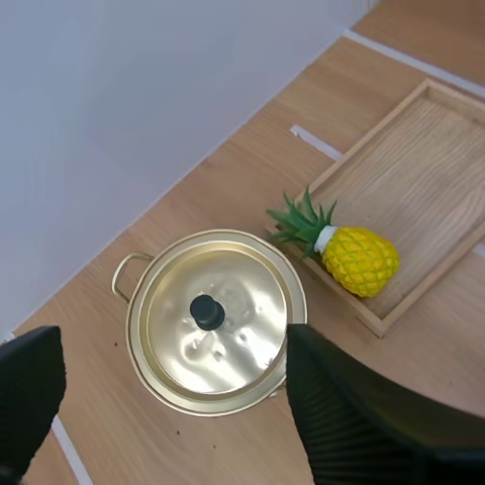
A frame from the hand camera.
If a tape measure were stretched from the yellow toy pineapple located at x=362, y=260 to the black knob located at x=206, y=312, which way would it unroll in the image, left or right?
left
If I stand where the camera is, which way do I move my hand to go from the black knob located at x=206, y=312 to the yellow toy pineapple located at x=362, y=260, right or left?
right
